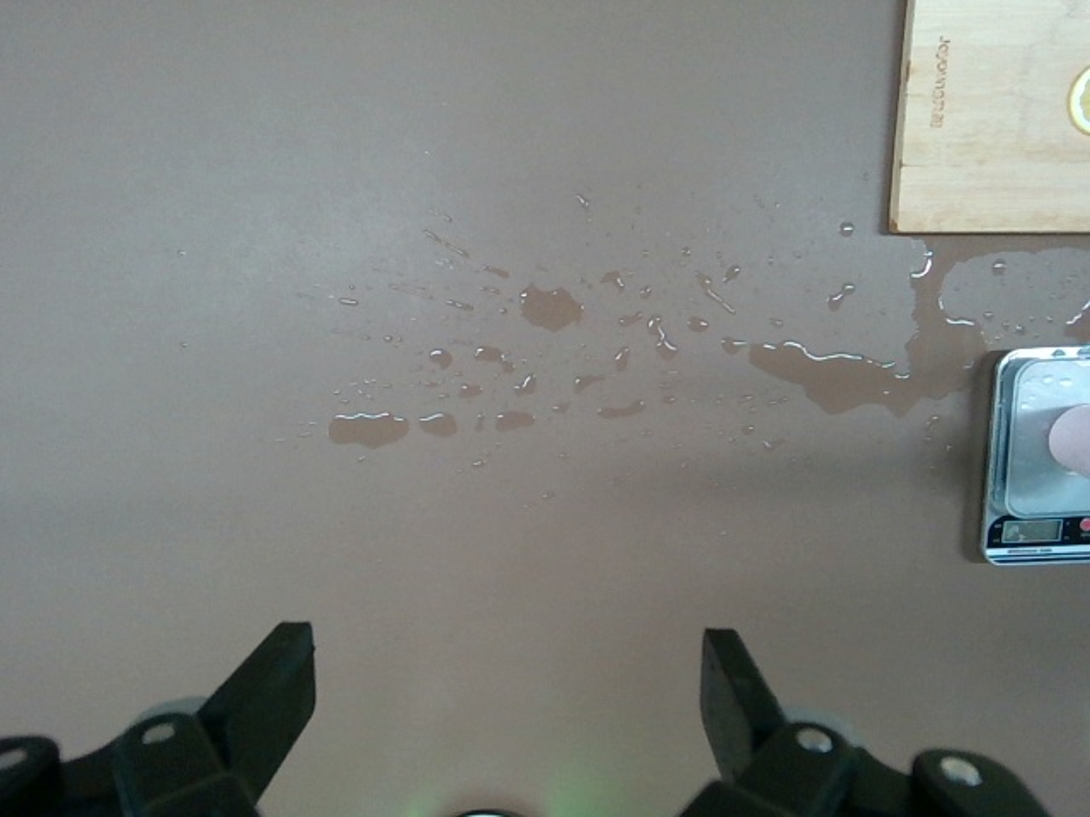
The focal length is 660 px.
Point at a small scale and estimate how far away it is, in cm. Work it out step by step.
Position in the image: (1039, 433)
Edge pixels: (1035, 349), (1035, 564)
Apparent size = 564 - 349 = 215 px
True size ≈ 20.3 cm
Depth = focal length · true size / apparent size = 660 · 20.3 / 215 = 62.3 cm
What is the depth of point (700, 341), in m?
0.591
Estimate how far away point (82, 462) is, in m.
0.606
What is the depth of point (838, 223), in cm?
57.3
